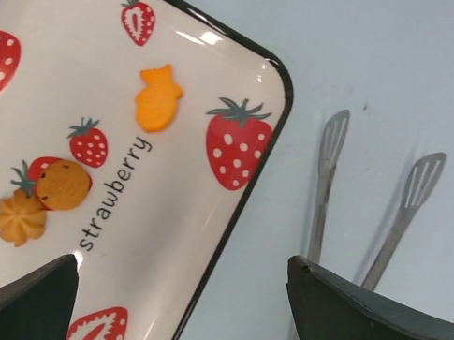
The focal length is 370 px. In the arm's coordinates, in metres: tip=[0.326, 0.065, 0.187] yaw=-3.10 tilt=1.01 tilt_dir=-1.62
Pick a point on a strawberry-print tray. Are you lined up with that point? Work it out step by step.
Strawberry-print tray: pixel (28, 115)
Where the gripper would land if lowered vertically: (154, 263)
Offset right in the image ~ -0.108 m
Offset up in the image ~ 0.125 m
Image right, in the arm's axes = (cos(yaw), sin(yaw)) = (cos(-3.10), sin(-3.10)) = (-0.999, -0.042)
Image up, in the arm's axes = (-sin(yaw), cos(yaw)) = (0.042, -0.999)
Move = offset right * image right + offset up * image up = -0.108 * (-0.999, -0.042) + 0.125 * (0.042, -0.999) = (0.113, -0.120) m
Goal = tip + move = (0.326, 0.065) + (0.113, -0.120) = (0.439, -0.055) m
Distance to move = sqrt(0.113**2 + (-0.120)**2) = 0.165 m
Lined up (within 0.02 m)? 0.165 >= 0.02, so no
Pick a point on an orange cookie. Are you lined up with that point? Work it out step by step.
Orange cookie: pixel (157, 100)
Where the gripper would land if lowered vertically: (154, 263)
Offset right in the image ~ 0.001 m
Offset up in the image ~ 0.138 m
Image right, in the arm's axes = (cos(yaw), sin(yaw)) = (cos(-3.10), sin(-3.10)) = (-0.999, -0.042)
Image up, in the arm's axes = (-sin(yaw), cos(yaw)) = (0.042, -0.999)
Move = offset right * image right + offset up * image up = 0.001 * (-0.999, -0.042) + 0.138 * (0.042, -0.999) = (0.005, -0.138) m
Goal = tip + move = (0.326, 0.065) + (0.005, -0.138) = (0.331, -0.073) m
Distance to move = sqrt(0.005**2 + (-0.138)**2) = 0.138 m
Lined up (within 0.02 m)? 0.138 >= 0.02, so no
